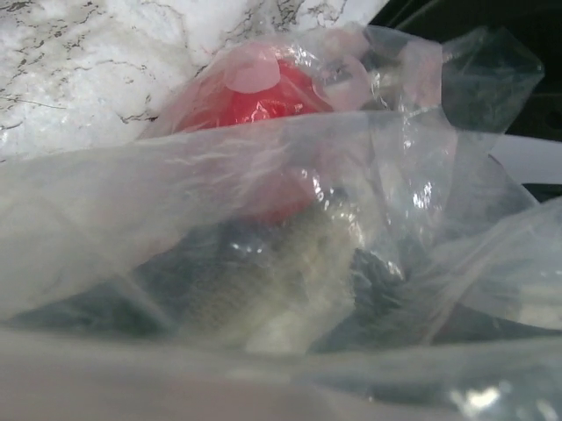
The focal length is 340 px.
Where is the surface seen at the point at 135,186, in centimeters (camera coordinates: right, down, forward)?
(-6.3, -1.2, 14.6)

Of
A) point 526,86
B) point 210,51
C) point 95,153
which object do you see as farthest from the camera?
point 210,51

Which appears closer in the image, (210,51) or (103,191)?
(103,191)

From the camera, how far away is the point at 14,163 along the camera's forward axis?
0.13 m

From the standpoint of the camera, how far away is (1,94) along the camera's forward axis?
0.13 m

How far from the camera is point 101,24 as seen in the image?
15.5 cm

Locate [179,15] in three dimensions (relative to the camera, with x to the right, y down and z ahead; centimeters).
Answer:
(-5.6, -10.8, 18.4)

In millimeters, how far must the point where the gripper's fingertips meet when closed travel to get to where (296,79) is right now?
81

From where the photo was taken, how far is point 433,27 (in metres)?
0.14

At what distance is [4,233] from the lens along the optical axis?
130 millimetres

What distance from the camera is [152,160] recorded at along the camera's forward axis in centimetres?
14.8

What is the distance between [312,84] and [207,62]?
7.5cm

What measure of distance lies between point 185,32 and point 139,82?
4.4 centimetres

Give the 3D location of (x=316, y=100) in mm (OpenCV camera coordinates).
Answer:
(15, -52, 155)

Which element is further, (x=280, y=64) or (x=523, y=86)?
(x=280, y=64)

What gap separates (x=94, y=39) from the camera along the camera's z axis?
15.3 cm

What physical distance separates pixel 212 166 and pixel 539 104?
130 mm

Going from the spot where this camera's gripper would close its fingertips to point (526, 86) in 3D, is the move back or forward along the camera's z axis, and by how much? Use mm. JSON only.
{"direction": "back", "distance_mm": 19}

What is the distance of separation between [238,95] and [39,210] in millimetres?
93

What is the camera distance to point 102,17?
0.16 meters

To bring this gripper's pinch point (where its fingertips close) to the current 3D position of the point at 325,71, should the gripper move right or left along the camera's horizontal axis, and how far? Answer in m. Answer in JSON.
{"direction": "right", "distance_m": 0.026}

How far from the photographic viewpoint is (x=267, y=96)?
147mm

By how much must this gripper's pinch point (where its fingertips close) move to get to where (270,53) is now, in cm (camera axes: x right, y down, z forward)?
(0.0, -9.1, 0.5)

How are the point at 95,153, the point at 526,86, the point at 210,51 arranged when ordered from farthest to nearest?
the point at 210,51
the point at 95,153
the point at 526,86

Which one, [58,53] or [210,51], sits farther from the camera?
[210,51]
